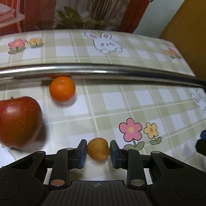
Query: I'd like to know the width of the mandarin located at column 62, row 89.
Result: 0.038 m
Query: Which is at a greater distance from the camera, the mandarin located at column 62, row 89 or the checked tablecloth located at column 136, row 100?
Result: The checked tablecloth
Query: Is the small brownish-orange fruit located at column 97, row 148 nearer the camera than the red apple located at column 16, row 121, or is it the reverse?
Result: The red apple
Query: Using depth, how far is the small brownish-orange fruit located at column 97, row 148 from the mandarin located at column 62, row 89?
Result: 0.090 m
